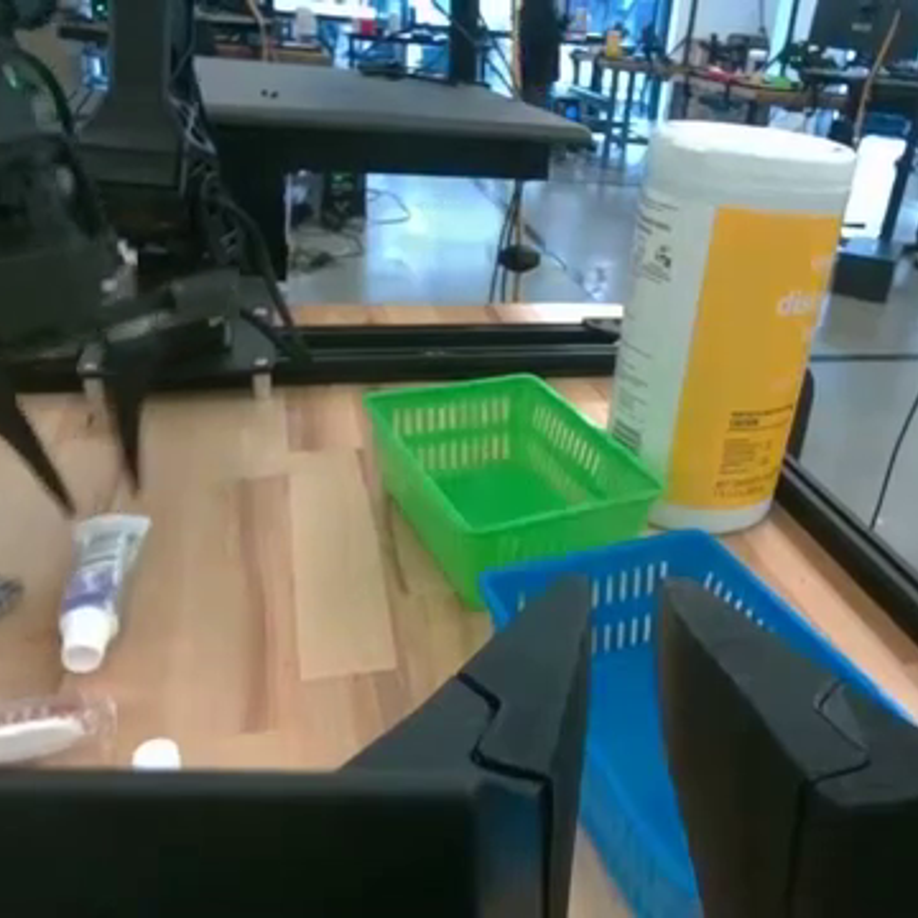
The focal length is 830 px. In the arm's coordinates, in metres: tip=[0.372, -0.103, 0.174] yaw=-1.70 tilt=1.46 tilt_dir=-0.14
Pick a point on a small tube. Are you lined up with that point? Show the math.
Small tube: pixel (110, 536)
Spot straight below the gripper: below the image
Offset right in the image ≈ -0.212 m
Offset up in the image ≈ 0.253 m
Image right, in the arm's axes = (cos(yaw), sin(yaw)) = (cos(-1.70), sin(-1.70)) = (-0.129, -0.992)
Image up, in the arm's axes = (-sin(yaw), cos(yaw)) = (0.992, -0.129)
Move = offset right * image right + offset up * image up = -0.212 * (-0.129, -0.992) + 0.253 * (0.992, -0.129) = (0.278, 0.178) m
New position = tip + move = (0.372, -0.103) + (0.278, 0.178) = (0.650, 0.075) m
Length of the move = sqrt(0.278^2 + 0.178^2) = 0.330 m
Lined up (within 0.02 m)? 0.330 >= 0.02, so no
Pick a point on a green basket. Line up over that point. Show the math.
Green basket: pixel (511, 483)
Spot straight below the gripper: below the image
Offset right in the image ≈ -0.021 m
Offset up in the image ≈ 0.358 m
Image right, in the arm's axes = (cos(yaw), sin(yaw)) = (cos(-1.70), sin(-1.70)) = (-0.129, -0.992)
Image up, in the arm's axes = (-sin(yaw), cos(yaw)) = (0.992, -0.129)
Move = offset right * image right + offset up * image up = -0.021 * (-0.129, -0.992) + 0.358 * (0.992, -0.129) = (0.358, -0.025) m
New position = tip + move = (0.372, -0.103) + (0.358, -0.025) = (0.730, -0.128) m
Length of the move = sqrt(0.358^2 + (-0.025)^2) = 0.359 m
Lined up to begin with (within 0.02 m)? 0.359 >= 0.02, so no
